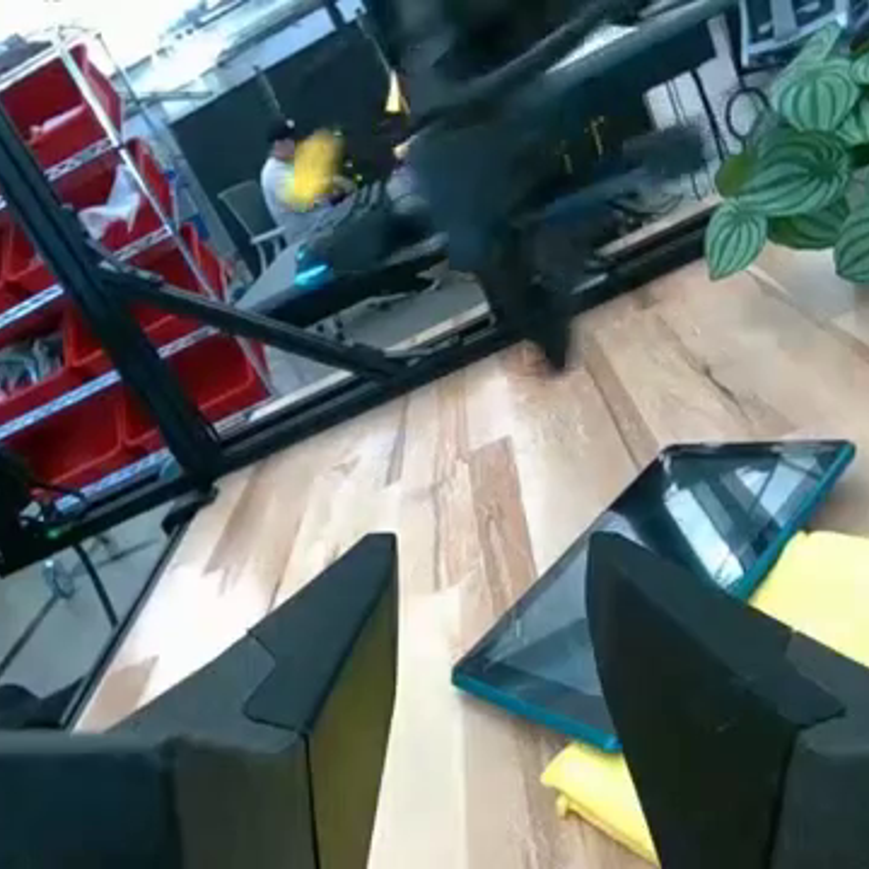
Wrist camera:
Q1. Does a 20 cm forward stroke of the gripper leave the fingertips short of the tablet at (722, 498)? (yes/no)
A1. Yes.

Q2. To come in line with the gripper, should the tablet at (722, 498) be moved right or left in this photo?
A2. Left.

